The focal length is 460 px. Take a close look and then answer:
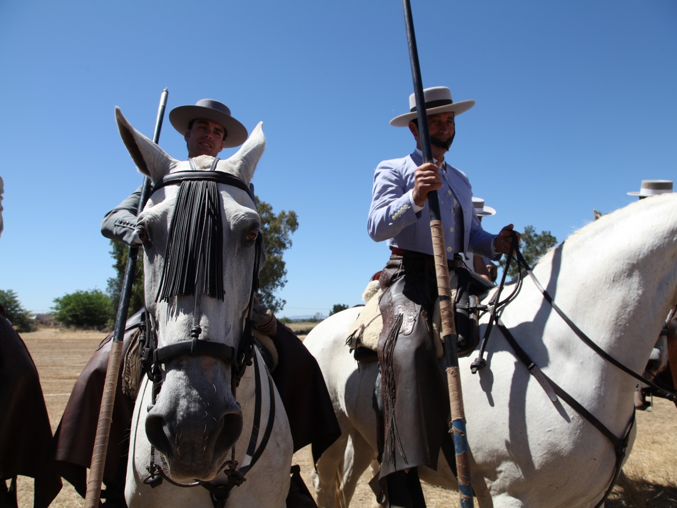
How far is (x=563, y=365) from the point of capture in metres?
2.66

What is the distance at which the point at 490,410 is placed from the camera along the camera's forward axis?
9.09ft

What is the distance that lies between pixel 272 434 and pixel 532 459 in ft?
4.70

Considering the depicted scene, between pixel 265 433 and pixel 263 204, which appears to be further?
pixel 263 204

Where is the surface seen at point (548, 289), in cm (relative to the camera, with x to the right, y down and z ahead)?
(133, 22, 293)

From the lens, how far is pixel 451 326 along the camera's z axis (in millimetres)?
2541

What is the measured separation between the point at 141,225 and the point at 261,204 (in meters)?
32.0

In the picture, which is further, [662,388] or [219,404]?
[662,388]

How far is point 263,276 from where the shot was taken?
3059 centimetres

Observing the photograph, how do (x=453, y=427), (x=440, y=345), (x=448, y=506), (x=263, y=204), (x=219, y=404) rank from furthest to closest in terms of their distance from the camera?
(x=263, y=204), (x=448, y=506), (x=440, y=345), (x=453, y=427), (x=219, y=404)

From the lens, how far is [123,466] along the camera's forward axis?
273 centimetres

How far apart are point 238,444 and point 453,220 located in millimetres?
2166

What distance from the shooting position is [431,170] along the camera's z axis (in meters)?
2.68

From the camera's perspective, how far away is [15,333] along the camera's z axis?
3.38m

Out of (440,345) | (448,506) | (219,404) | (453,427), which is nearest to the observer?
(219,404)

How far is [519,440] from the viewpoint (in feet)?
8.49

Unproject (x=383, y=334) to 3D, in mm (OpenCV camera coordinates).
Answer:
(303, 549, 3149)

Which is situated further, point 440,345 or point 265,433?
point 440,345

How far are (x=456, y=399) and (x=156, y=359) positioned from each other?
147 centimetres

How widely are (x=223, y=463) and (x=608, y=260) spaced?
2.36 meters

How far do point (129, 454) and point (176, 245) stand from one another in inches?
49.5

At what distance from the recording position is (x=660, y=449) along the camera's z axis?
7.19 meters

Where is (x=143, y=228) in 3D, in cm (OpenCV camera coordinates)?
(-86, -11, 204)
